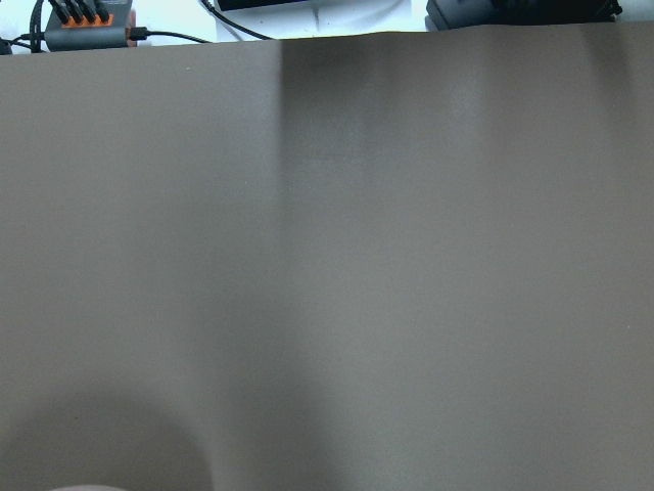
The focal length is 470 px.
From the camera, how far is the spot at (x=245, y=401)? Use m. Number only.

0.418

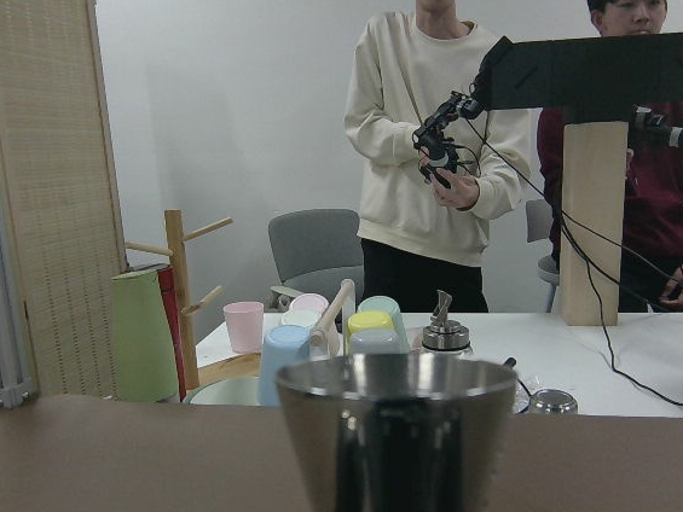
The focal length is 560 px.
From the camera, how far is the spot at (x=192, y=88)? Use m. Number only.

2.412

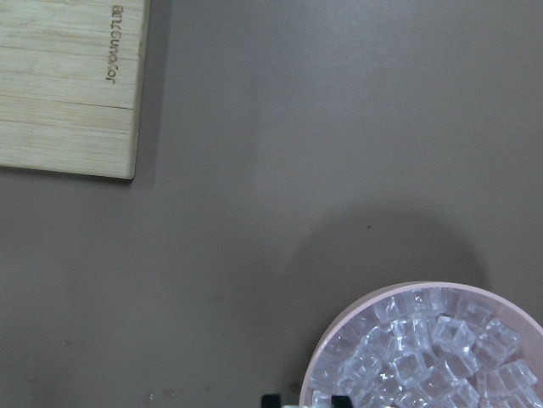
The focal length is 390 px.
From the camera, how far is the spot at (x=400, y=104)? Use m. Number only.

0.369

